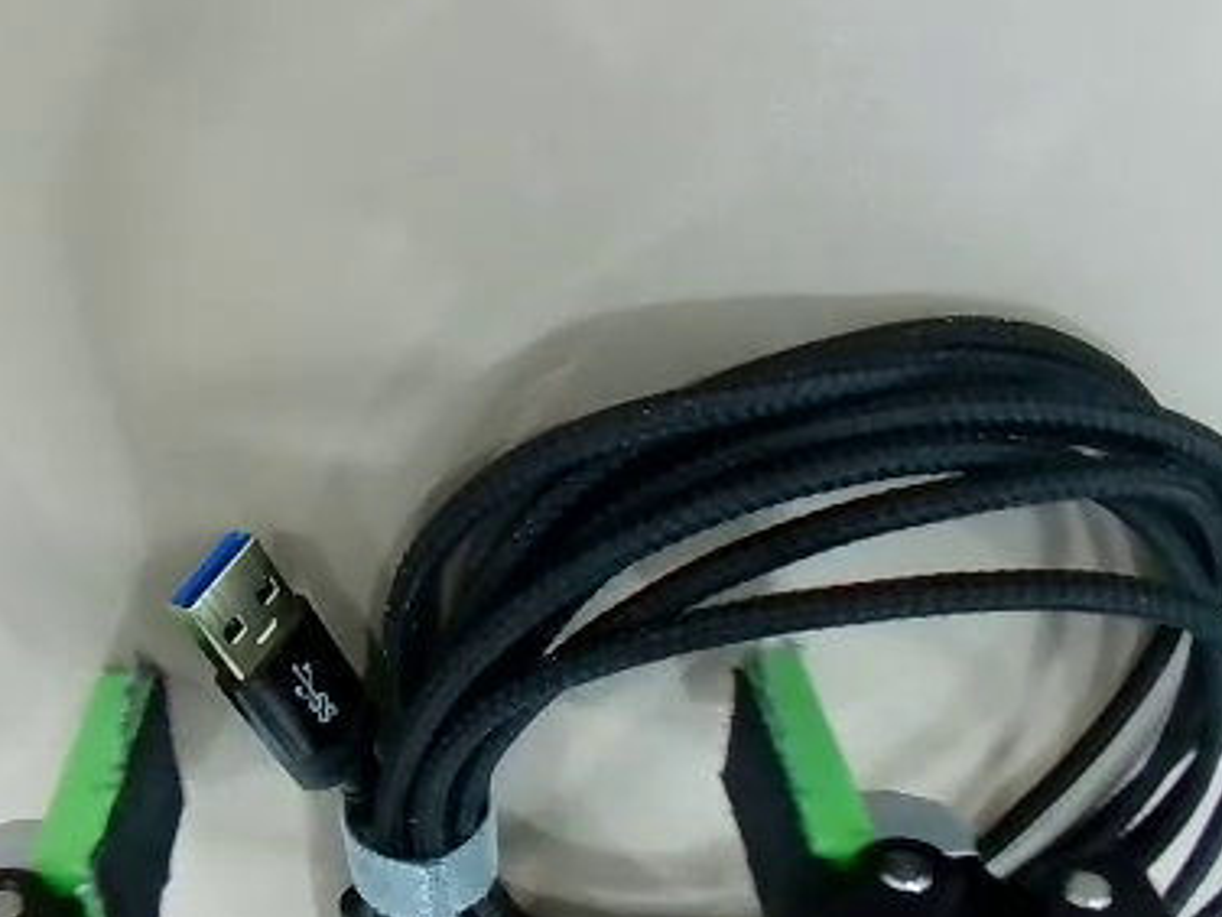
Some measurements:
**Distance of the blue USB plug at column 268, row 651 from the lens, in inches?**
5 in

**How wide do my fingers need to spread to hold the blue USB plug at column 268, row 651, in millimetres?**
13 mm

